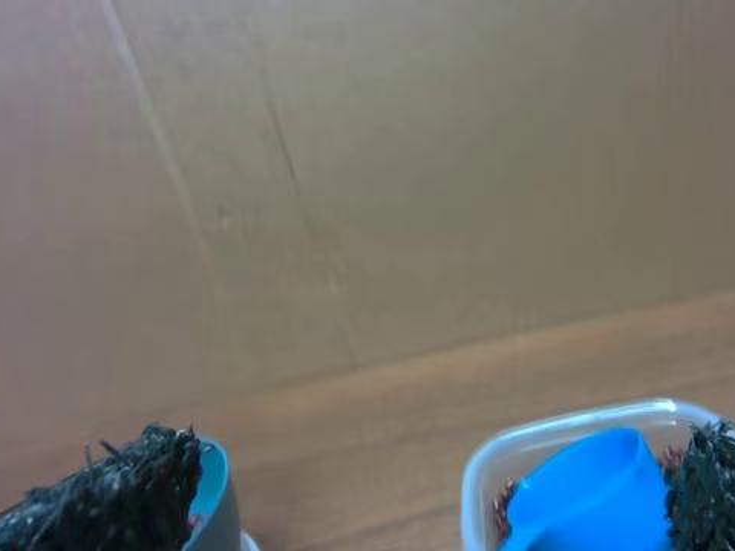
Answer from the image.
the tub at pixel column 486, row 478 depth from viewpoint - 12.0 inches.
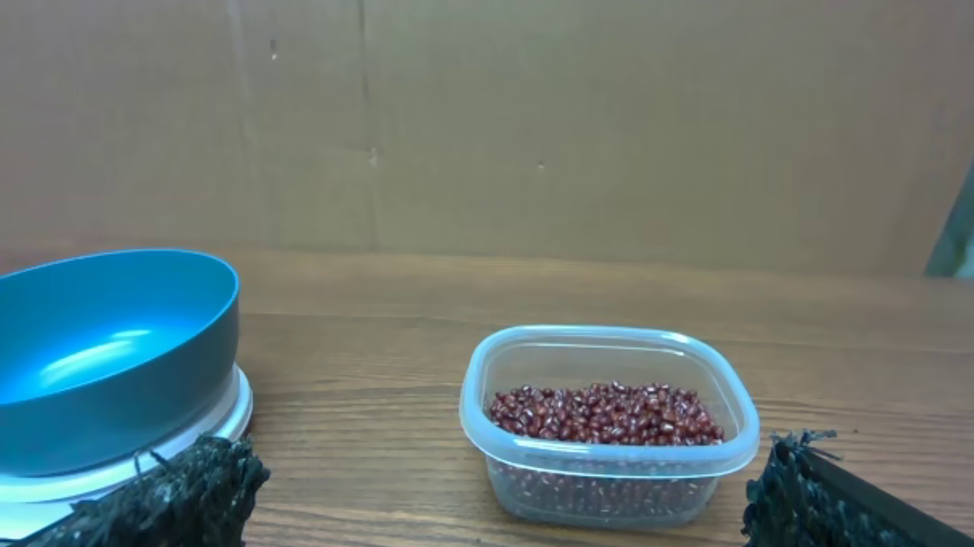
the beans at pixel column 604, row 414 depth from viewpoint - 12.2 inches.
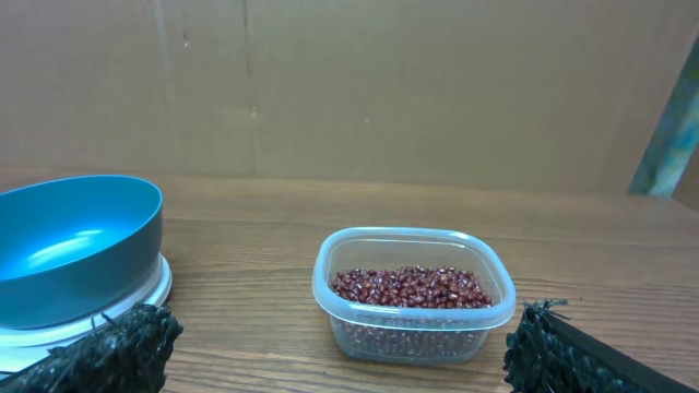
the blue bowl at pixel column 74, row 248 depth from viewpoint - 14.0 inches.
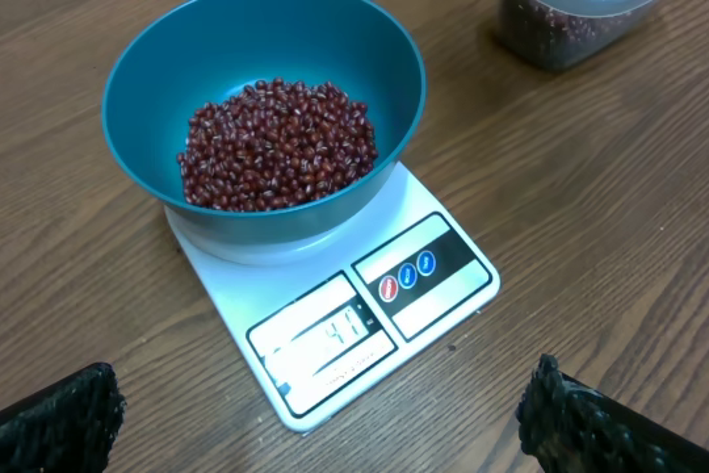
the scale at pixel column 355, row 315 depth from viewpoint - 9.7 inches.
